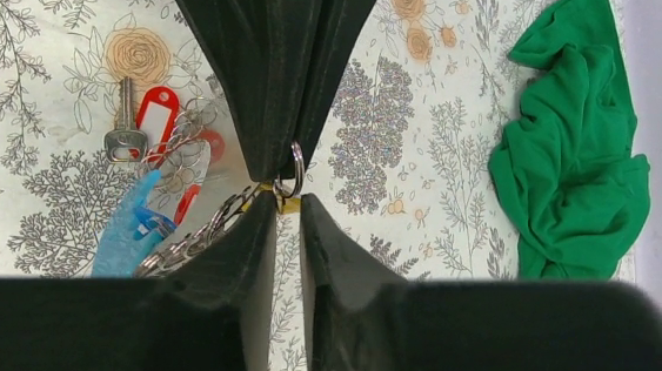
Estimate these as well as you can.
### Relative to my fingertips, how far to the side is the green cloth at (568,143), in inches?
right: 10.2

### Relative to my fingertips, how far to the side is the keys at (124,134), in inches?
left: 3.8

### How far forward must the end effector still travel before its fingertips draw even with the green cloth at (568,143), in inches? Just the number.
7.6

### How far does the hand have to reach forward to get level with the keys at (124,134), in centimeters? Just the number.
9.7

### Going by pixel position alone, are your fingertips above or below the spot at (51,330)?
above

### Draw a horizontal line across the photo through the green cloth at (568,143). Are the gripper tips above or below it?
below

